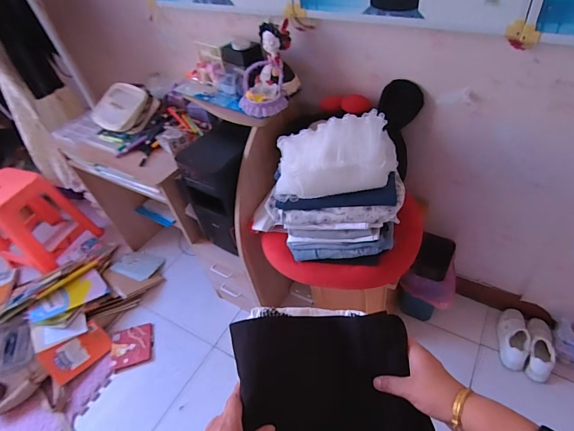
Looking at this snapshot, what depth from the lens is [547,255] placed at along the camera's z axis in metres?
1.176

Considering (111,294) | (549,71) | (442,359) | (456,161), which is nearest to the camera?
(549,71)

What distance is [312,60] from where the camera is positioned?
1.221 m

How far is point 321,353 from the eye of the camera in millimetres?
491

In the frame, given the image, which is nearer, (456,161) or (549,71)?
(549,71)

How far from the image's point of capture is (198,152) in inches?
46.33

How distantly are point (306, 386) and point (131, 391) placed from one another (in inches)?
55.71

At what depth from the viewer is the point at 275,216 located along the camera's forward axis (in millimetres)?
1037

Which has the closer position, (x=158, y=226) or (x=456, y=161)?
(x=456, y=161)

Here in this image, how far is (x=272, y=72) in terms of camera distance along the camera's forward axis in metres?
1.155

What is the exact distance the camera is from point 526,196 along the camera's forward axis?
3.615 feet

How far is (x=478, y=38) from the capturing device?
88.7 cm

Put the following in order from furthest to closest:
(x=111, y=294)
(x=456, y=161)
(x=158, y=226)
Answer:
(x=158, y=226)
(x=111, y=294)
(x=456, y=161)

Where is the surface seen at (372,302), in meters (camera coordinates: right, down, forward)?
(0.331, 0.334, 1.327)

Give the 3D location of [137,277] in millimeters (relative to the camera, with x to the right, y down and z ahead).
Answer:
(-776, 327, 1946)

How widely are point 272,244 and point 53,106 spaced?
155.4 centimetres

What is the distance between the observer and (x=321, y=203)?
3.254ft

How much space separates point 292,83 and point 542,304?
50.70 inches

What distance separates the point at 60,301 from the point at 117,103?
0.983m

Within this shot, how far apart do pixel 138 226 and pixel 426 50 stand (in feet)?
5.751

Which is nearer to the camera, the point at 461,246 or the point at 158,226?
the point at 461,246

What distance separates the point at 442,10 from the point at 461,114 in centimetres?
30.7

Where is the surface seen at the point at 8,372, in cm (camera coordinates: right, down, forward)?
(-117.2, 66.8, 161.5)
